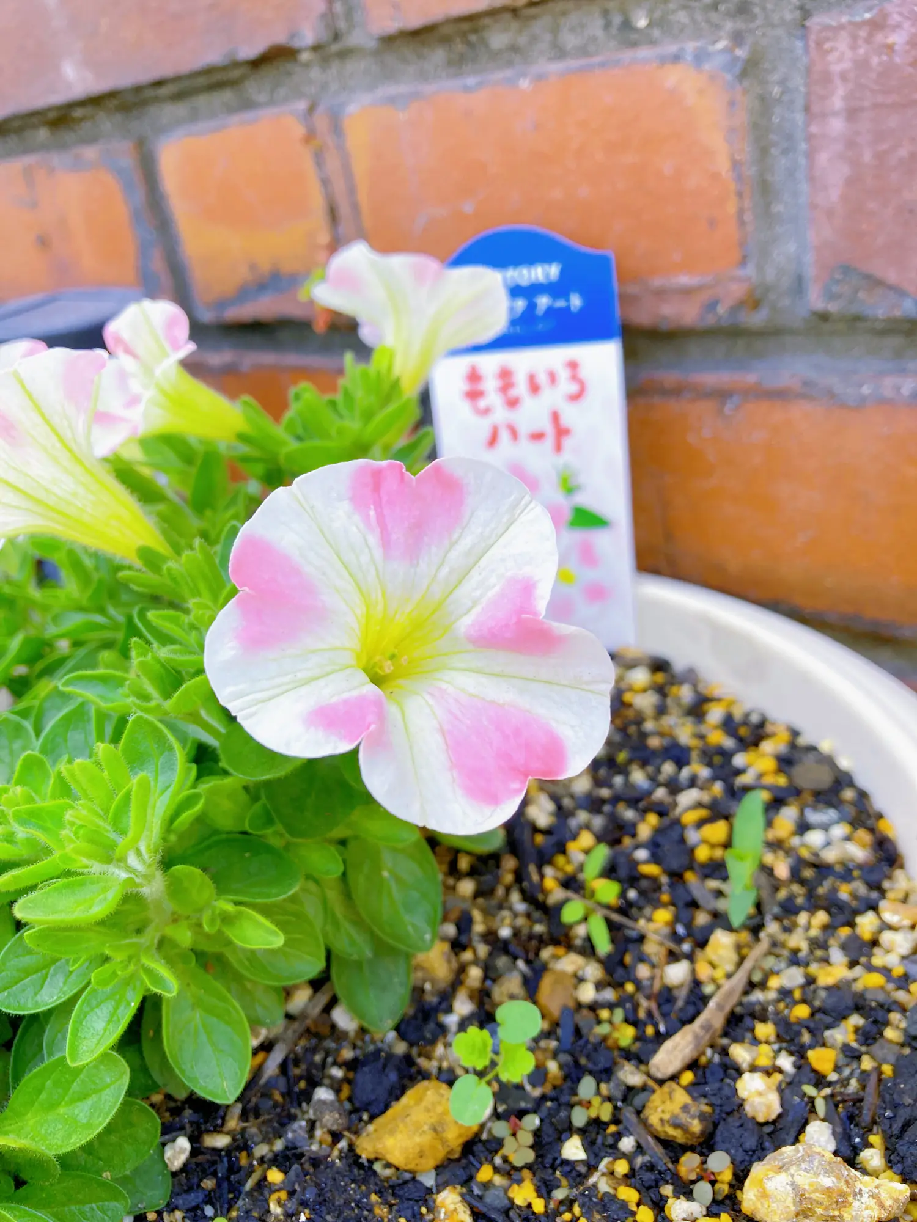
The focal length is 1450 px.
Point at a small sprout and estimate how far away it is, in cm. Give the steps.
Position in the image: (744, 856)
Edge pixels: (736, 927), (753, 789)
Span in pixels = √((753 − 736)² + (927 − 789)²) = 139 px
Physical span ≈ 2.8 cm
Depth = focal length × physical span / span in pixels = 1450 × 2.8 / 139 = 29.2 cm
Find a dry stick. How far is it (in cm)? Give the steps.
Position in the image: (705, 1021)
Edge pixels: (658, 1079), (769, 942)
Span in pixels = √((769 − 658)² + (1079 − 942)²) = 176 px
Physical span ≈ 3.3 cm
Depth = focal length × physical span / span in pixels = 1450 × 3.3 / 176 = 27.2 cm
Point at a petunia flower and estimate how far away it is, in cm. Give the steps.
Position in the image: (409, 638)
Edge pixels: (244, 524), (589, 759)
Span in pixels = √((589 − 244)² + (759 − 524)²) = 417 px
Physical span ≈ 6.5 cm
Depth = focal length × physical span / span in pixels = 1450 × 6.5 / 417 = 22.6 cm
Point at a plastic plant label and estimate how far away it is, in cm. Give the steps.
Position in the image: (551, 413)
Edge pixels: (511, 226), (610, 647)
Span in pixels = √((610 − 511)² + (647 − 226)²) = 432 px
Physical span ≈ 10.1 cm
Depth = focal length × physical span / span in pixels = 1450 × 10.1 / 432 = 33.9 cm
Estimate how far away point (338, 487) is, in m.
0.22
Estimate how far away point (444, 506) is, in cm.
22.6
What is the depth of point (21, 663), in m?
0.30
